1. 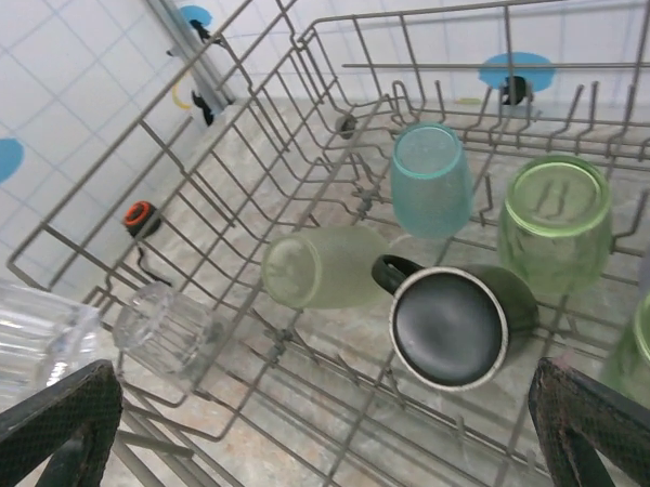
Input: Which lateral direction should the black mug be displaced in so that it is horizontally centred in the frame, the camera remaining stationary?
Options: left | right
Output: left
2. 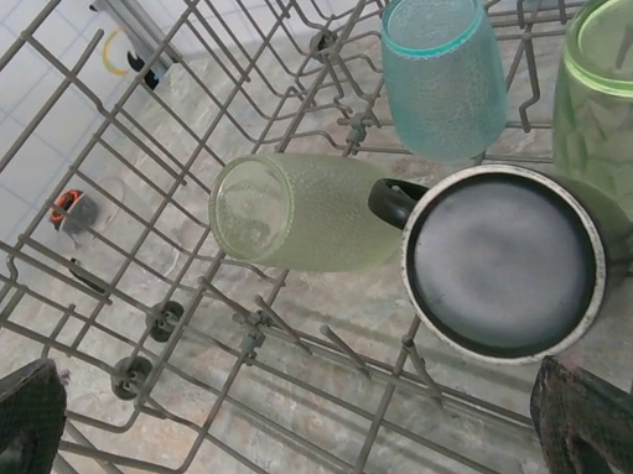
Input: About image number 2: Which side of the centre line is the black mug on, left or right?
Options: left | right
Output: right
